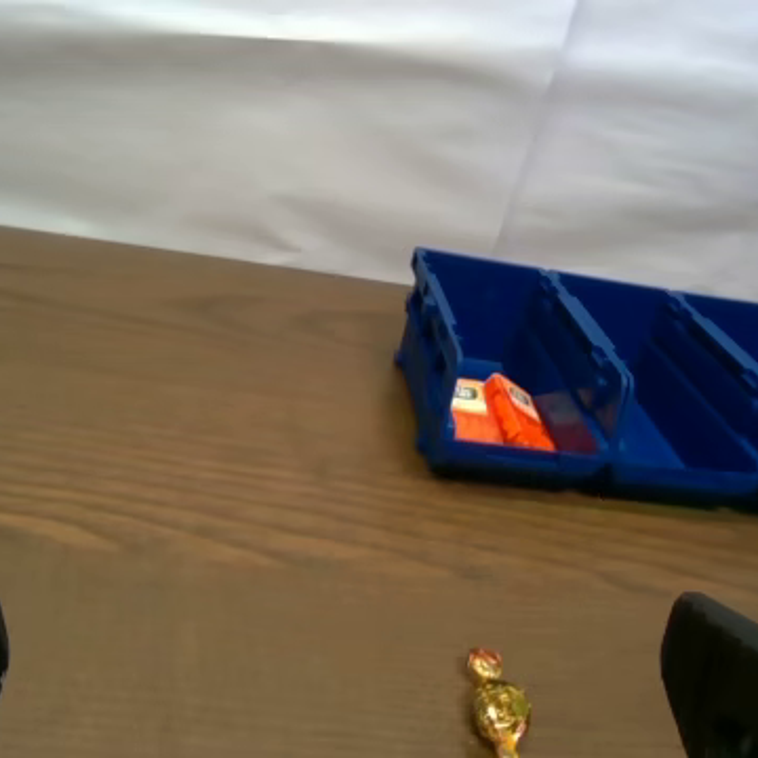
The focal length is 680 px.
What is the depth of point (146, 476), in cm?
36.0
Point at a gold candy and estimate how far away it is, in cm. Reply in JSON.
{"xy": [500, 706], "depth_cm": 26.5}
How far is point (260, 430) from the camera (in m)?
0.409
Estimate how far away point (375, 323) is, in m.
0.558
